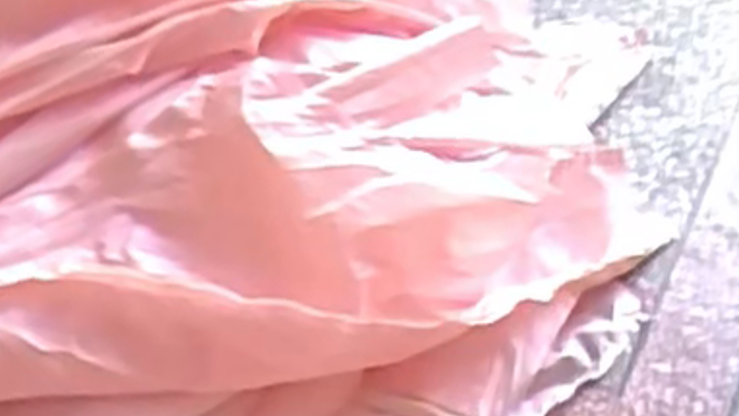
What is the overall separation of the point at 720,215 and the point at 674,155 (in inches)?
2.71

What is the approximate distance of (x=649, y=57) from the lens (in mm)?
1040

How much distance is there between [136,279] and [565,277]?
32.0 centimetres

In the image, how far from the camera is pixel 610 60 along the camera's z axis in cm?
102.0

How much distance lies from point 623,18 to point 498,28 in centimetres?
27.4

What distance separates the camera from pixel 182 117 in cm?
66.1

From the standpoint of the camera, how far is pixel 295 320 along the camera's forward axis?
652 mm

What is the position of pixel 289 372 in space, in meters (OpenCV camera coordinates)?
(-0.043, 0.088, 0.667)

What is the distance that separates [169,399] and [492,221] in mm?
211

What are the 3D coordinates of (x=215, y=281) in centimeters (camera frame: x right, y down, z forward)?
(-7.8, 3.7, 63.7)

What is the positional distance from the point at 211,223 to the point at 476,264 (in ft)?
0.569

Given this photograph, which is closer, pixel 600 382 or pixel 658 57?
pixel 600 382

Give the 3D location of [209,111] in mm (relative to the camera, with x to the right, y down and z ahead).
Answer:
(-85, -51, 663)

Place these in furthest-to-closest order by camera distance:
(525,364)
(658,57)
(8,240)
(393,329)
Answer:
(658,57), (525,364), (393,329), (8,240)

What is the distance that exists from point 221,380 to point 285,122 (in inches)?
5.59

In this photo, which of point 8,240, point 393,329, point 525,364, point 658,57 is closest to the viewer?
point 8,240

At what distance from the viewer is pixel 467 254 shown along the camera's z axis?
724 mm

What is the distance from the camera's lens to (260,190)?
65.7 cm

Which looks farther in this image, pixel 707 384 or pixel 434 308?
pixel 707 384

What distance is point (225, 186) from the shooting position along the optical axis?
65.3cm

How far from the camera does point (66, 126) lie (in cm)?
65.0

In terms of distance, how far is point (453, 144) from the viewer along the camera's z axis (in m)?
0.789
